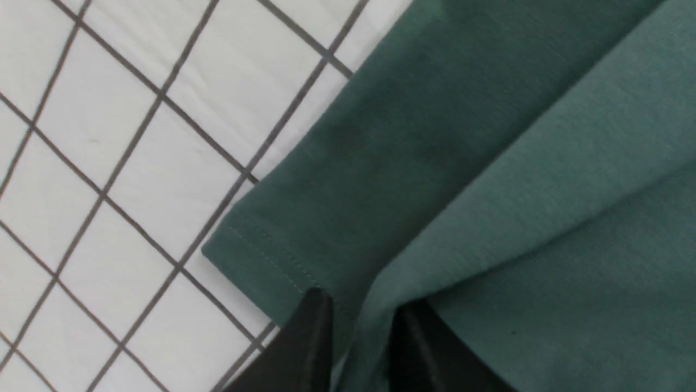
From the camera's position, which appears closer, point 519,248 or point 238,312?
point 519,248

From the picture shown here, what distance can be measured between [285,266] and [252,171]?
37 mm

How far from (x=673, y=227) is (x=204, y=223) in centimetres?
15.0

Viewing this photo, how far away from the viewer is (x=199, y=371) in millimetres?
204

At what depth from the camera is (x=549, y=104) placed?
4.90 inches

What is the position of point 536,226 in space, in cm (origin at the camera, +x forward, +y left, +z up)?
(12.3, -4.6, -0.6)

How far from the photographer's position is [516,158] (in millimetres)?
123

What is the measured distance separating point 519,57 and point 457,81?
16 millimetres

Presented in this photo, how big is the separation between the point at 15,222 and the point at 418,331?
0.206 meters

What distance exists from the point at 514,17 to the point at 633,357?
0.312 ft

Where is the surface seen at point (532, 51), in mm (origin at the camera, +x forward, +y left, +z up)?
(124, -45, 38)

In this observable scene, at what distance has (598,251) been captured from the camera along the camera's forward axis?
127mm

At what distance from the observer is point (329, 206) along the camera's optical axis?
0.151 metres

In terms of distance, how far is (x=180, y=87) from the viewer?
0.579 ft

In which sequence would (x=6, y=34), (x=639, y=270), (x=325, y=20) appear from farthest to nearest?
(x=6, y=34)
(x=325, y=20)
(x=639, y=270)

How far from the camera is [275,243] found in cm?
16.1

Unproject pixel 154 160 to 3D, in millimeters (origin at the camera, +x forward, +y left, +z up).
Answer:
(187, 75, 16)

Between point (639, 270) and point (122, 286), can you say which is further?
point (122, 286)

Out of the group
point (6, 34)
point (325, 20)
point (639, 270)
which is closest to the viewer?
point (639, 270)

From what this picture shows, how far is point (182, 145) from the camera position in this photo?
0.182 metres

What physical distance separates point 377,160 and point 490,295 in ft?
0.163

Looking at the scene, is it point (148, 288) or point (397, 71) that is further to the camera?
point (148, 288)

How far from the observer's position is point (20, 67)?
0.197m
